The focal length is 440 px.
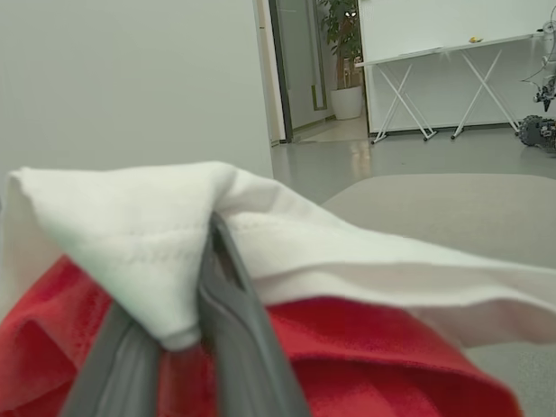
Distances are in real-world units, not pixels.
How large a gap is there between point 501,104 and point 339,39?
6.370 feet

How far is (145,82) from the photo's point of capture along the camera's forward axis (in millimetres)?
979

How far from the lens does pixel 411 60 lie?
3827 mm

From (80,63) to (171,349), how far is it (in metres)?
0.895

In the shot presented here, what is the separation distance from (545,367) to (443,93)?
3.573 metres

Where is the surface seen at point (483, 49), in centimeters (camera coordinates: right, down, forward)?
(145.2, -115.7, 355.1)

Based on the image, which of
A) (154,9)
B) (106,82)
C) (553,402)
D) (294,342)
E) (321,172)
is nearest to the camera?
(294,342)

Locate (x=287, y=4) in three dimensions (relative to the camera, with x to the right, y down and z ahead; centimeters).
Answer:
(9.8, -203.6, 450.0)

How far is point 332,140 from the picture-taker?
4385mm

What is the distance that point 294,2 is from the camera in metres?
4.620

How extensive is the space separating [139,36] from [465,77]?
3.260 metres

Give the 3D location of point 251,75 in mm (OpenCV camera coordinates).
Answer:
(-79, -412, 1372)

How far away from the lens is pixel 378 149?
3.762 metres

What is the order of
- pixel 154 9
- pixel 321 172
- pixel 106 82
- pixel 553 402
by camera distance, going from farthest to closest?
pixel 321 172 > pixel 154 9 > pixel 106 82 > pixel 553 402

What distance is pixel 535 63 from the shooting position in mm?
3414

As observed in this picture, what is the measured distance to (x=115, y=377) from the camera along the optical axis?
0.059 metres

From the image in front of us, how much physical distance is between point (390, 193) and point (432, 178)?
0.162 m

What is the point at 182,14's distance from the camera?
1087 millimetres

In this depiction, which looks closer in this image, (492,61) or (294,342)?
(294,342)

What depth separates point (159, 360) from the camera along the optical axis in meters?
0.068

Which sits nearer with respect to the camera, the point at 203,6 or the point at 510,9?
the point at 203,6

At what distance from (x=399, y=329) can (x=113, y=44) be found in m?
0.956

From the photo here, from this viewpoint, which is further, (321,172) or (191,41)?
(321,172)
